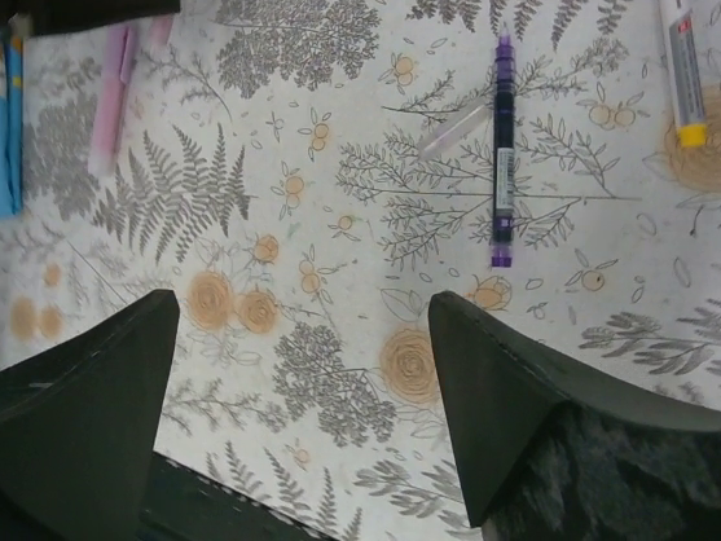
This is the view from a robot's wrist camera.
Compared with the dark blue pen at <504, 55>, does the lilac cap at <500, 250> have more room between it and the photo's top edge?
Yes
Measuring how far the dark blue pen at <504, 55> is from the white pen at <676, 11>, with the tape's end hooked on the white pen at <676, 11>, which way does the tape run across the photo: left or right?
Left
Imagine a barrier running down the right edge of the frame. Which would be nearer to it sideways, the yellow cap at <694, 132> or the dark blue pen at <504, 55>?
The yellow cap
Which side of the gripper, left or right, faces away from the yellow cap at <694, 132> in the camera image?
Left
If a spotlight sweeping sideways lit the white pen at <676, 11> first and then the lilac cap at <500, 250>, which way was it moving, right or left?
Left
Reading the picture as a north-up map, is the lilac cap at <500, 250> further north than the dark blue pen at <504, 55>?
No
